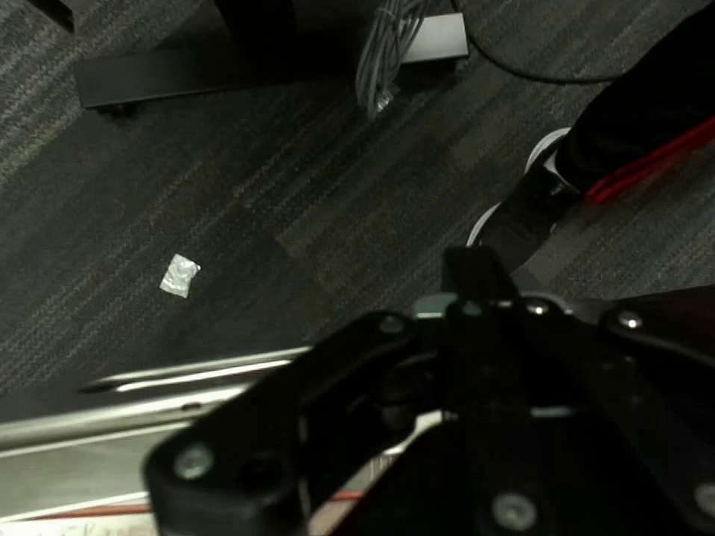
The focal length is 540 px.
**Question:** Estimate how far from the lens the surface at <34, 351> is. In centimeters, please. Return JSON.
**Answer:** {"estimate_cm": 95.5}

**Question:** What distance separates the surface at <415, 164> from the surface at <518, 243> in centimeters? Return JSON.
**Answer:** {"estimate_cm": 22.3}

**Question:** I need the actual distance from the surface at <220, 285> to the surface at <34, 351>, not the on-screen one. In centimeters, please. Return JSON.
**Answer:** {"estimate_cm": 32.3}

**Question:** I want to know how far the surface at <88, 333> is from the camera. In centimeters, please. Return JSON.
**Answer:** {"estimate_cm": 95.5}

